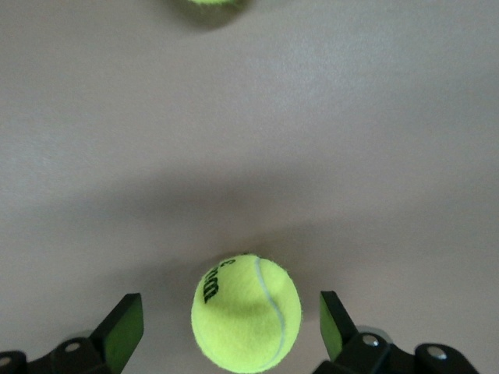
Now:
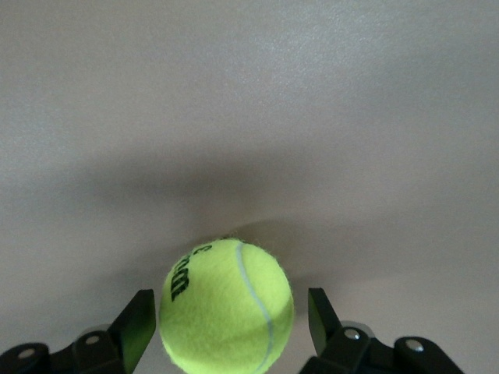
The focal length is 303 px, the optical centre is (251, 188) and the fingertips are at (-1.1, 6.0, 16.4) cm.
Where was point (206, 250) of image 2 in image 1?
[231, 263]
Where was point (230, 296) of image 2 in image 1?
[251, 299]
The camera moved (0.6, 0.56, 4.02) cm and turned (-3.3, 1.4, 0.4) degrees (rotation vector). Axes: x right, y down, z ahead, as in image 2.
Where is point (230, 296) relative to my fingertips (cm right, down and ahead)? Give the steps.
Same point in image 1: (251, 299)
Lens distortion: small, but the parallax is too slight for a reliable depth
Estimated depth: about 12.6 cm
Right of the camera = (x - centre x) * depth / focal length = (230 - 251) * 12.6 / 303 = -0.9 cm
Down from the camera = (y - centre y) * depth / focal length = (296 - 188) * 12.6 / 303 = 4.5 cm
From the fingertips = (right, down, depth) - fingertips = (-0.9, 4.5, 12.6) - (-1.1, 6.0, 16.4) = (0.2, -1.5, -3.8) cm
If I closed now, would that point be between the fingertips? no
